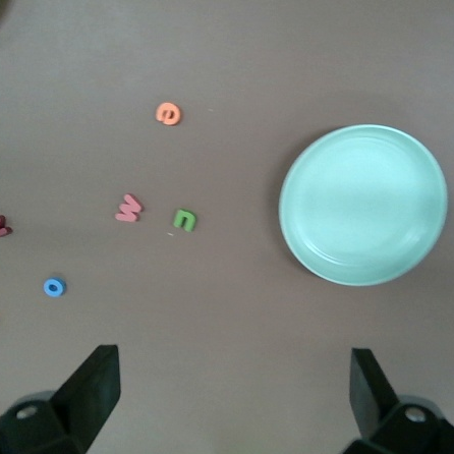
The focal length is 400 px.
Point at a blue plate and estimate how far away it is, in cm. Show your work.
Pixel: (364, 193)
Edges: (304, 264), (423, 145)
Span in pixels = √((423 − 304)² + (264 − 145)²) = 168 px
Real span ≈ 19.8 cm
Distance = focal length × real span / span in pixels = 400 × 19.8 / 168 = 47.1 cm
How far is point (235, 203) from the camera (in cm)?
49.3
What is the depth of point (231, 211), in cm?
49.6
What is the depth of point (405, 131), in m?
0.471
